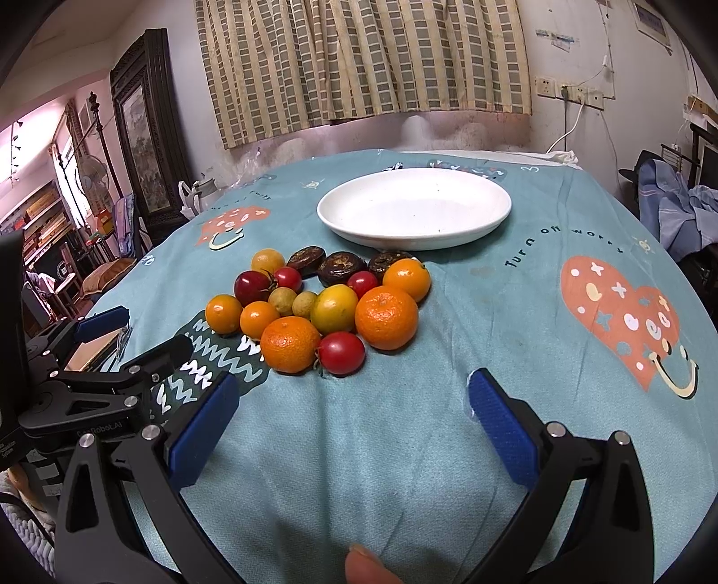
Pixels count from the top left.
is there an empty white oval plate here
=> yes
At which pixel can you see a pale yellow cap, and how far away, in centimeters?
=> I can't answer that: there isn't a pale yellow cap in the photo.
